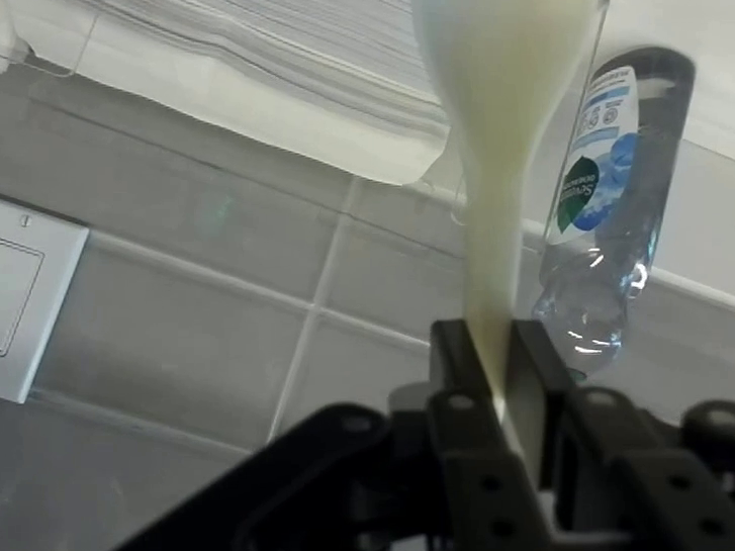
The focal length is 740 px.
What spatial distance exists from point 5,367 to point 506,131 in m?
0.376

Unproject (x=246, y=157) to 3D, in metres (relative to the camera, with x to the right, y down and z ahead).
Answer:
(-0.080, -0.078, 0.488)

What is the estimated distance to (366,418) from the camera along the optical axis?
4.67 inches

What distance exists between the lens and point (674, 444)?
4.59 inches

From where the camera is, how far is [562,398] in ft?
0.426

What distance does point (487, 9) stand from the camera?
0.536ft

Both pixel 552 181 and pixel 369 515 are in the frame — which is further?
pixel 552 181

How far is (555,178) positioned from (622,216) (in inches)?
2.86

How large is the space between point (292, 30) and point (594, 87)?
0.208m

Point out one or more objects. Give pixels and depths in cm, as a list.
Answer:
- smooth off-white plastic spoon [502, 23]: 16.4 cm

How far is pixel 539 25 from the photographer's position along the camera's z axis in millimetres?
164

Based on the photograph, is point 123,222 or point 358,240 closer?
point 123,222

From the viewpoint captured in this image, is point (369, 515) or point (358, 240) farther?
point (358, 240)

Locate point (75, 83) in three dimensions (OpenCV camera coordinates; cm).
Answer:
(-18.6, -12.2, 46.9)

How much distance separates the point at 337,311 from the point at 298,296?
28 mm

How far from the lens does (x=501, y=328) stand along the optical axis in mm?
163

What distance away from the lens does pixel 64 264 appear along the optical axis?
1.484 feet

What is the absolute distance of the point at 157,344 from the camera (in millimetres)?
463
